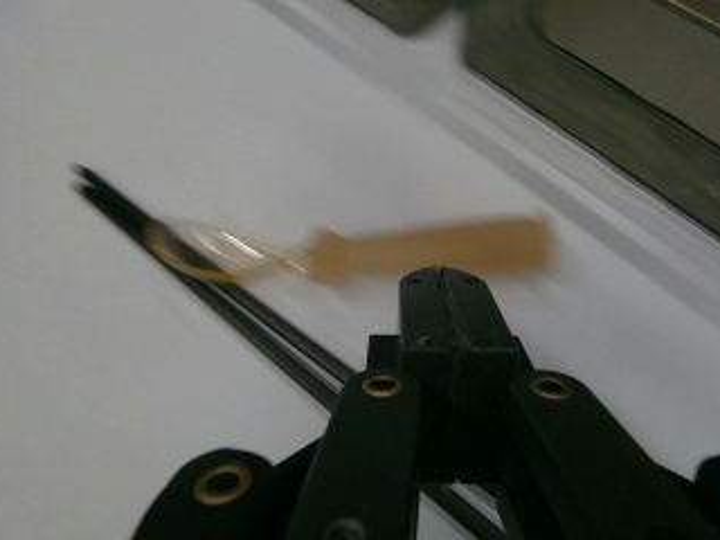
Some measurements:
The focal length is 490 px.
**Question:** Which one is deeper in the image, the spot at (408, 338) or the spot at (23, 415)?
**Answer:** The spot at (23, 415) is more distant.

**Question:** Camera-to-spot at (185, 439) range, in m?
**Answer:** Roughly 0.146 m.

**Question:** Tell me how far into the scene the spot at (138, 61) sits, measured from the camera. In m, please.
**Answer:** About 0.223 m.

